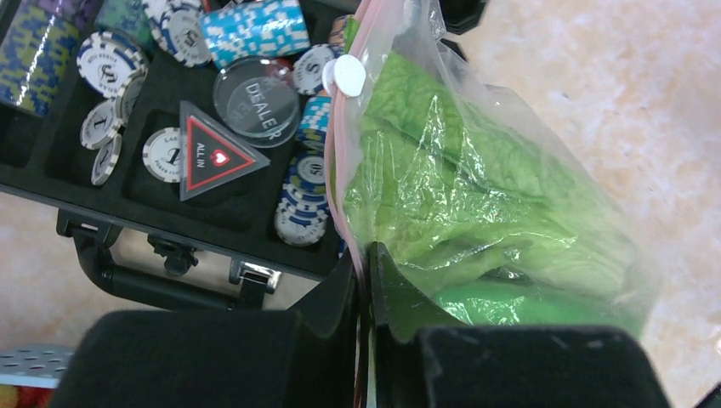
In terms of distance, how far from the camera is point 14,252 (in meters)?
0.287

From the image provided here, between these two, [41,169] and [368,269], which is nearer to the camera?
[368,269]

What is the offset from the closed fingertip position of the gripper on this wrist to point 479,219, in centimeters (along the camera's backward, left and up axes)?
(-1.5, -5.1, 1.2)

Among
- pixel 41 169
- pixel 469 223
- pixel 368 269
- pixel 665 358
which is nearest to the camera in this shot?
pixel 368 269

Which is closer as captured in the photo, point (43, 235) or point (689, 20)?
point (43, 235)

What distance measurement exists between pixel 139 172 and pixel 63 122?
0.196ft

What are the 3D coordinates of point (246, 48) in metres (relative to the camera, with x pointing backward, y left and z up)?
(-0.253, 0.083, 0.108)

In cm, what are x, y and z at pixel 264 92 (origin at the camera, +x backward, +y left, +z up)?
(-25.8, 7.1, 7.9)

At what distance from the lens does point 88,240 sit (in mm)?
255

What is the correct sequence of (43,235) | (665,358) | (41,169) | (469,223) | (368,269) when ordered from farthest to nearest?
1. (665,358)
2. (43,235)
3. (41,169)
4. (469,223)
5. (368,269)

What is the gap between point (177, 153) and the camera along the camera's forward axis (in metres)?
0.261

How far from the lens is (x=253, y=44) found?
0.253 meters

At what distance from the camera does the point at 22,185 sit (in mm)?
244

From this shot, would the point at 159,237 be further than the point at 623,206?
No

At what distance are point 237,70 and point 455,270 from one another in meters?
0.202

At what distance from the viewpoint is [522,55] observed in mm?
355

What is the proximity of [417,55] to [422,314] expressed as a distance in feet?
0.391

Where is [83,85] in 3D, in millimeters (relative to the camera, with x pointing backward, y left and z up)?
(-261, 203, 85)

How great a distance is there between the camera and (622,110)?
1.184 ft

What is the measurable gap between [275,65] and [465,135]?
16.2cm

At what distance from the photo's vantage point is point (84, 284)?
28.9 cm

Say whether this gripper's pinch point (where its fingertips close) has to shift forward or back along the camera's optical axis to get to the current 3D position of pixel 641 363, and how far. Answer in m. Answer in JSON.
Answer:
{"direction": "back", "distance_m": 0.117}

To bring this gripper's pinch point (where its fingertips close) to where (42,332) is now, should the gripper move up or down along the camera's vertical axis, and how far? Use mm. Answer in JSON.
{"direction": "down", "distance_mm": 81}

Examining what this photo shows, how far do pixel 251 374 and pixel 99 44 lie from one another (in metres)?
0.300

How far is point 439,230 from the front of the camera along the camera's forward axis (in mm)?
156

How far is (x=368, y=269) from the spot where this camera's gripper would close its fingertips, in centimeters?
3.3

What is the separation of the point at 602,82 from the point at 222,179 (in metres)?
0.367
